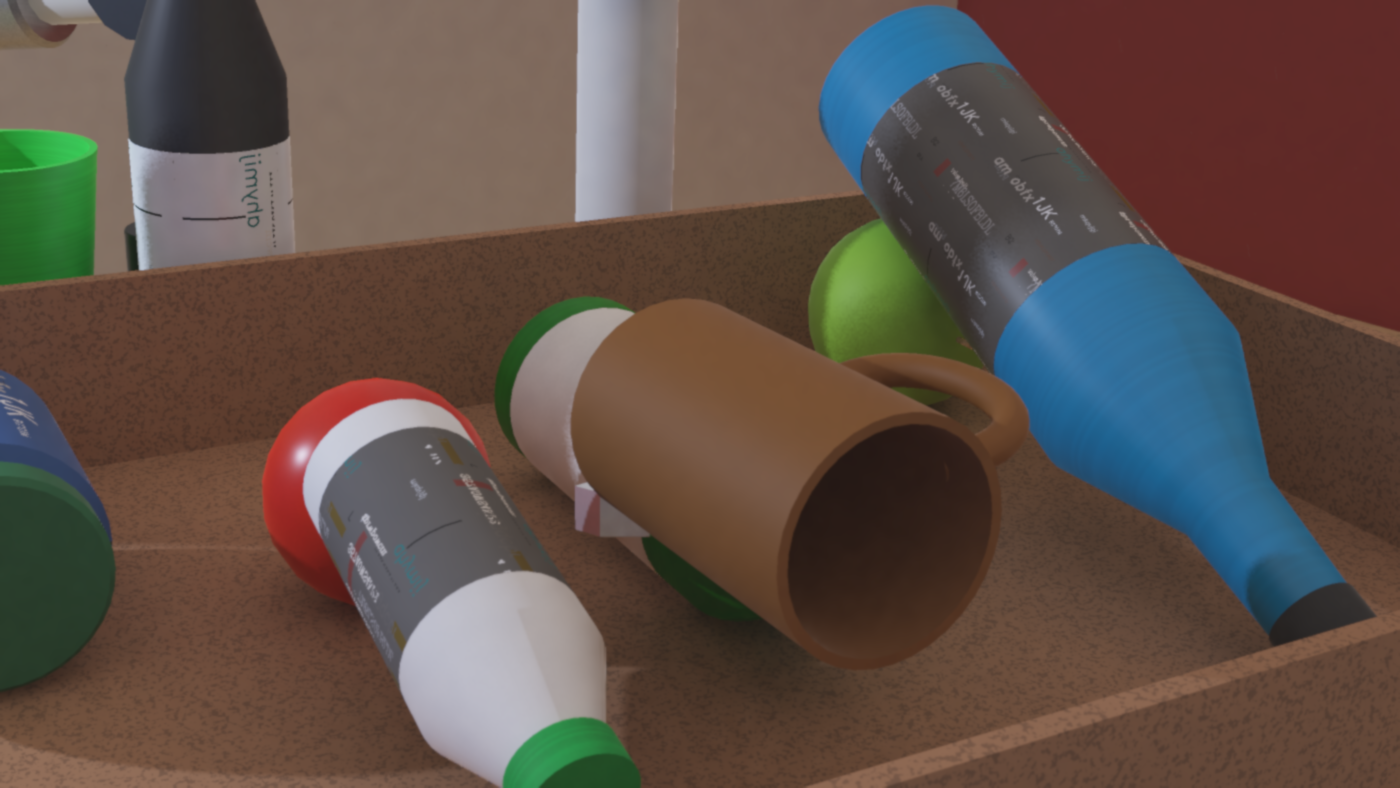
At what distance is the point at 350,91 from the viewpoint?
3.25 meters

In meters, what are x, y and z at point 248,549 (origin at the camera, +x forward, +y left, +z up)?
(0.600, 0.154, -0.053)

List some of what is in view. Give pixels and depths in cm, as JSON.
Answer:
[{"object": "mug", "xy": [756, 445], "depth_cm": 42.4}]

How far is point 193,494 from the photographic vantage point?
2.099 feet

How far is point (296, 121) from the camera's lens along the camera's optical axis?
3.19 m

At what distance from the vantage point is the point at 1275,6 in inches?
148.98

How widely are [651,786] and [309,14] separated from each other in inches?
112.87

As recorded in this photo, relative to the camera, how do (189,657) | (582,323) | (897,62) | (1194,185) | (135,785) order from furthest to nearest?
(1194,185) > (897,62) > (582,323) > (189,657) > (135,785)

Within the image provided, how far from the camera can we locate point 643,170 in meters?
0.81

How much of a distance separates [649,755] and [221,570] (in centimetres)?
17.8

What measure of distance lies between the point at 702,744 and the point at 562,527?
0.15 meters

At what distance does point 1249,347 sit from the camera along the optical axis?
68.5cm

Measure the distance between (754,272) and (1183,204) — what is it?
347.6 cm

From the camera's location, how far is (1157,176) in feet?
13.42

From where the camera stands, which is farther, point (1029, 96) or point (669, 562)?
point (1029, 96)

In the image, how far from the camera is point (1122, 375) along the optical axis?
570mm

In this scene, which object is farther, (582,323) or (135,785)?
(582,323)

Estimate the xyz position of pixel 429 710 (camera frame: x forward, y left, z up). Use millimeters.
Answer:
(428, 66, -77)
